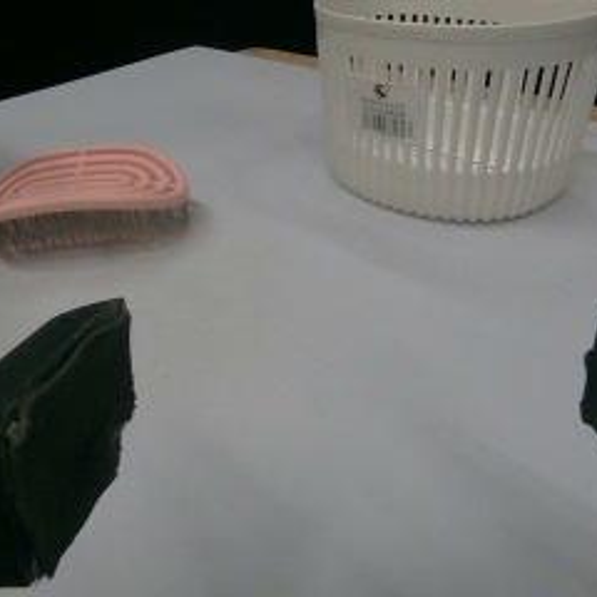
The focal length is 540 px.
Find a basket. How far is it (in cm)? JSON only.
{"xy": [463, 78], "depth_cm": 24.5}
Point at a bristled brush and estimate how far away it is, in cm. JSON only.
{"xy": [88, 195], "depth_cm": 27.4}
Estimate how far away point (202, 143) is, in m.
0.414
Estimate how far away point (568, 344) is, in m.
0.218
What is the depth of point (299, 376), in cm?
21.3
